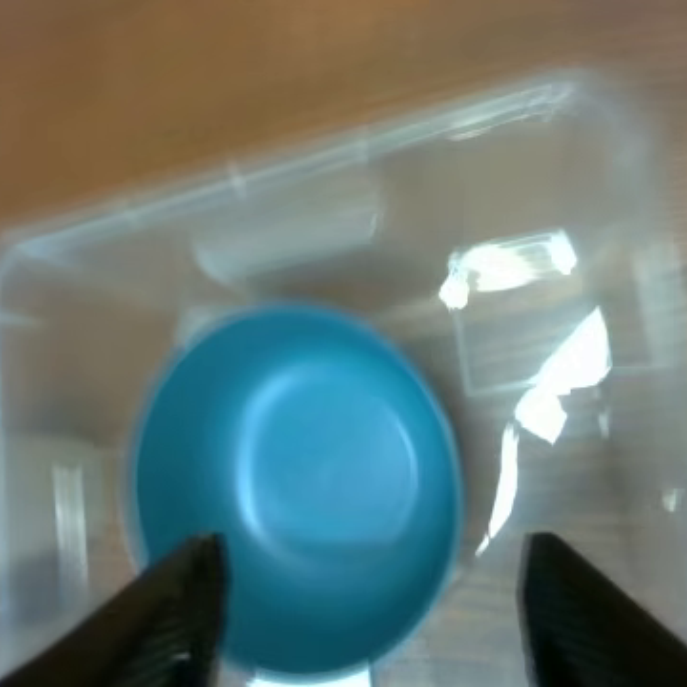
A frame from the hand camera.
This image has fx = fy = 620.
Q1. how much distance between gripper fingers and the blue bowl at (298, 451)
A1. 24.7 centimeters

